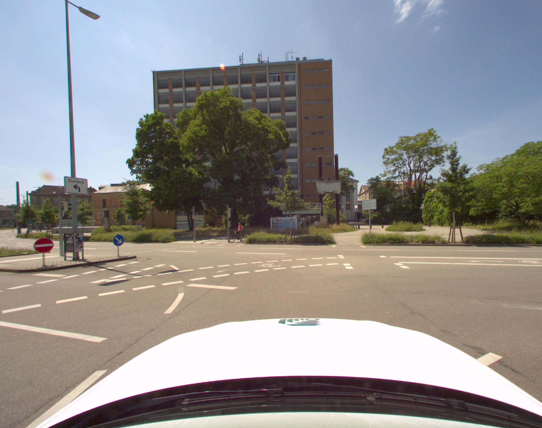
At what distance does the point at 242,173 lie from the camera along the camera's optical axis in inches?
1433

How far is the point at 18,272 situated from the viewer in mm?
10324

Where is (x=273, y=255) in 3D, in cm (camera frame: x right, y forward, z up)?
(16, 1311, -213)

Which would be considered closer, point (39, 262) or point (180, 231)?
point (39, 262)

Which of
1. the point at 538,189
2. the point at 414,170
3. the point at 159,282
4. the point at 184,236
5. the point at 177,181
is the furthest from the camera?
the point at 414,170

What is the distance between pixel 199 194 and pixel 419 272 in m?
28.2

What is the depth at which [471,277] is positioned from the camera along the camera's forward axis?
6431mm

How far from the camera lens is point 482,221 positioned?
29.3m

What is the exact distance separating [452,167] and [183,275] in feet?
59.2

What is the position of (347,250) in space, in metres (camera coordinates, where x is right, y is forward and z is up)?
(4.56, 14.59, -2.17)

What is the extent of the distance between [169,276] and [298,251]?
818 cm

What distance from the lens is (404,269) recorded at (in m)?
7.97

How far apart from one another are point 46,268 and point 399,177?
51584 millimetres

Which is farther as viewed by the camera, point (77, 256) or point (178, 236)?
point (178, 236)

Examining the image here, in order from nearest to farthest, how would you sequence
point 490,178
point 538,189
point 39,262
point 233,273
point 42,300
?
point 42,300
point 233,273
point 39,262
point 538,189
point 490,178

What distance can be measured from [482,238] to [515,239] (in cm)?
180

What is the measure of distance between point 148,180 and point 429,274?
33000 mm

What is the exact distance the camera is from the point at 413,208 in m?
45.0

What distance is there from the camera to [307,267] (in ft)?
30.1

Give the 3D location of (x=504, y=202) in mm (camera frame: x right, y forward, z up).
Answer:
(23285, 22980, 1136)

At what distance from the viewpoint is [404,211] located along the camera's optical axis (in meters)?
46.4

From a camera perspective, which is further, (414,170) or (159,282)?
(414,170)

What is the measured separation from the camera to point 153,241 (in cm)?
2728
